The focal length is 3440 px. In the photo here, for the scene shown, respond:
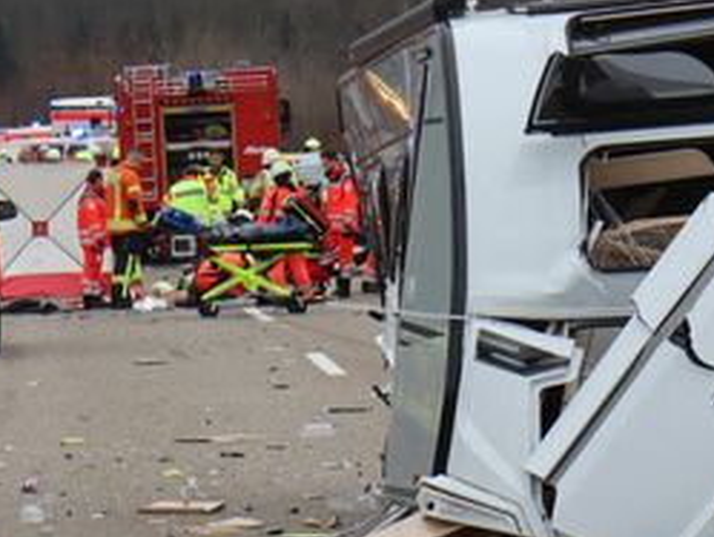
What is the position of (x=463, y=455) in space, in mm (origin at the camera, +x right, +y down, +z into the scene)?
(425, 747, 13768)

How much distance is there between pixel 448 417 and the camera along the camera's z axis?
13.9 meters

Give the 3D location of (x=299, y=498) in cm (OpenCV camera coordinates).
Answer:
(-28, 112, 1686)

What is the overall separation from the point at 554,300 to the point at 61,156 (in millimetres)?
28923

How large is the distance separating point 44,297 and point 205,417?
57.8ft

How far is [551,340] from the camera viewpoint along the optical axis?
13.6m

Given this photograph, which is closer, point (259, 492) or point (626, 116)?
point (626, 116)

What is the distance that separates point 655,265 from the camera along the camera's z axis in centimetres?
1343

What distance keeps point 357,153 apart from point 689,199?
2.34 m

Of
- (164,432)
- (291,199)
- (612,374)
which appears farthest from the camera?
(291,199)

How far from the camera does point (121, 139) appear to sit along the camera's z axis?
56.7 meters

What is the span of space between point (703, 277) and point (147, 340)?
19214 millimetres

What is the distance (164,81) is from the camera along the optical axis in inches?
2242

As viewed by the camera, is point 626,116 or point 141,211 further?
point 141,211

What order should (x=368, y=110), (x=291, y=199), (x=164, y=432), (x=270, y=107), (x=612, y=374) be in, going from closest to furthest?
(x=612, y=374)
(x=368, y=110)
(x=164, y=432)
(x=291, y=199)
(x=270, y=107)

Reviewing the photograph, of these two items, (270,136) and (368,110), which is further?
(270,136)

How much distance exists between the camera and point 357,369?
27014mm

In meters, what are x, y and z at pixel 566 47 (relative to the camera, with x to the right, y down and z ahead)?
(0.84, -0.89, 13.82)

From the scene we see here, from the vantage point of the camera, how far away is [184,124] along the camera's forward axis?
5710 centimetres

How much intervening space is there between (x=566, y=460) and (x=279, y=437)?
25.1 ft

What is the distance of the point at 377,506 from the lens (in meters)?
15.8

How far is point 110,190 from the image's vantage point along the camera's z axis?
4008cm

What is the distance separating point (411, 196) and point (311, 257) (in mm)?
23774
